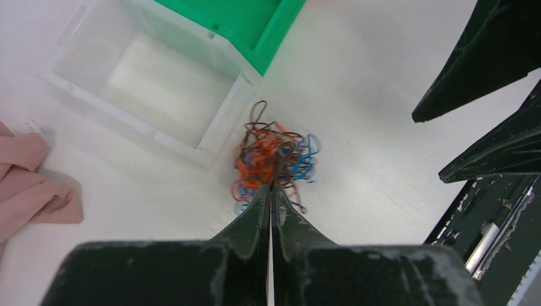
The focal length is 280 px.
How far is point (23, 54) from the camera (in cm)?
33.4
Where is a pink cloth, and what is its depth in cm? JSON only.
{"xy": [38, 200], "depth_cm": 28.2}
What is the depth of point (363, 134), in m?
0.350
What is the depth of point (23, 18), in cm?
33.8
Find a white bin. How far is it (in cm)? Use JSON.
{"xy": [140, 62], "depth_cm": 34.0}
